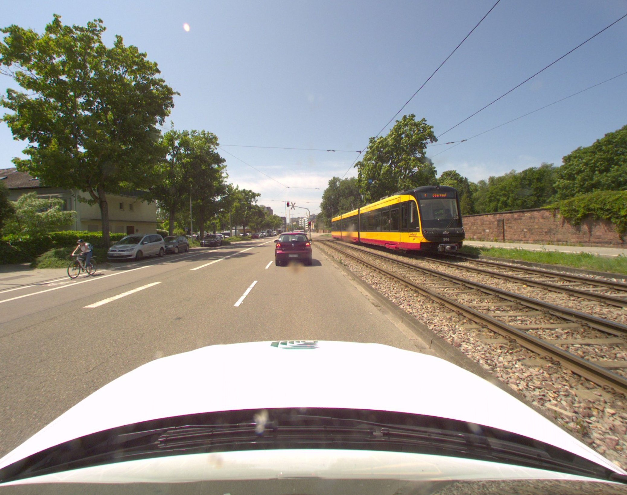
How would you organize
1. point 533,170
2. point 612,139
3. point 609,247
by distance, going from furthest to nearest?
point 533,170 → point 612,139 → point 609,247

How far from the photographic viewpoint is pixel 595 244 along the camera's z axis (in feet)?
50.0

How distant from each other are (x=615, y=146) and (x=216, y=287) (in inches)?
2999

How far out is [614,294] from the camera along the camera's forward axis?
6.95m

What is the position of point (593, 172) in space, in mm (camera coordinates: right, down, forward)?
(47621, -12824, 53755)

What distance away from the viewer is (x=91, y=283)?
29.9 feet

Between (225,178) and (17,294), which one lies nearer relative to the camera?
(17,294)

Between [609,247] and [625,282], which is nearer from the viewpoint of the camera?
[625,282]

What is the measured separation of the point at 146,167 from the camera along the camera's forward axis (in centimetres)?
1938

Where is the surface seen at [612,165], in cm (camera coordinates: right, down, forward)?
(5143, -1424, 5457)

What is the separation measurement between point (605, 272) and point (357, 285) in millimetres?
6669

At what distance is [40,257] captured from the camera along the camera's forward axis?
56.8ft

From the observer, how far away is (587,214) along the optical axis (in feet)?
50.8

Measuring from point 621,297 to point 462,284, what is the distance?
286 cm

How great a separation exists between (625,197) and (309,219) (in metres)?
39.1

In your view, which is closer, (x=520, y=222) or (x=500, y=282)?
(x=500, y=282)

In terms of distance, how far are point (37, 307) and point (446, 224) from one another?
1429 centimetres

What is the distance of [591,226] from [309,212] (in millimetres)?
37645

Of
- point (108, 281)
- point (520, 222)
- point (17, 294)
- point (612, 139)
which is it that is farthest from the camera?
point (612, 139)

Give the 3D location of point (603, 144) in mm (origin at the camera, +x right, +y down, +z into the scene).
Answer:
(50258, -17862, 54514)

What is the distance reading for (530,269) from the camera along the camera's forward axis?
399 inches

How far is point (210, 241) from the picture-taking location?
111 ft

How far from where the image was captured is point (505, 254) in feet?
42.4
